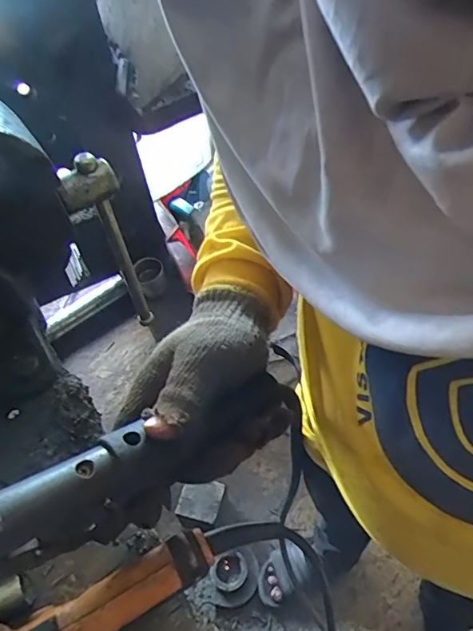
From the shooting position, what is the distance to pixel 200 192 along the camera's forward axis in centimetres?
123.9

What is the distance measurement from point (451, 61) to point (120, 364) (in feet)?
4.650

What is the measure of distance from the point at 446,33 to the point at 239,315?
0.204 m

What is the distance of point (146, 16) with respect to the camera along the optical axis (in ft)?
3.059

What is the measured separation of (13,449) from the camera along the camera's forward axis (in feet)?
1.258

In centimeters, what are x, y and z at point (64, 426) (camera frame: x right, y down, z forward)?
(-13.6, 8.8, 37.0)

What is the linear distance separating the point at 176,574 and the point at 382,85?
27.8 centimetres

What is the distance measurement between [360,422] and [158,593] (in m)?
0.161

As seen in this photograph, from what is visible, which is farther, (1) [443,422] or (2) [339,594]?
(2) [339,594]

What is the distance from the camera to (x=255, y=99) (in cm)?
24.0

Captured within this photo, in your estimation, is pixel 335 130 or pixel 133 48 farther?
pixel 133 48

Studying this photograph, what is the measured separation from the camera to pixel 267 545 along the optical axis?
1.108 metres

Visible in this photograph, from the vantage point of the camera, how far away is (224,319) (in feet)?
0.985

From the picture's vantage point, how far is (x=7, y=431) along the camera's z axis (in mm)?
395

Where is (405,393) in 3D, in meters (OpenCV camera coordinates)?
(0.093, 0.043, 0.258)

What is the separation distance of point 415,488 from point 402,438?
0.030 metres

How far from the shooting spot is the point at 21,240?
1.602 feet

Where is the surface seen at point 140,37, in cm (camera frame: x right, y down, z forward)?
(-19.5, -56.3, 94.5)

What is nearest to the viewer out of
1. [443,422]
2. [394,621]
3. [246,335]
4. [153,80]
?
[443,422]

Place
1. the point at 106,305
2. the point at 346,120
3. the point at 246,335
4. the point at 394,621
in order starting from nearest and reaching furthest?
the point at 346,120 → the point at 246,335 → the point at 394,621 → the point at 106,305

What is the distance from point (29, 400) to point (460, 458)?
0.339 meters

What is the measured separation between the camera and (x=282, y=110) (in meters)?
0.227

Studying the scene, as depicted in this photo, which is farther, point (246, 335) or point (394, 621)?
point (394, 621)
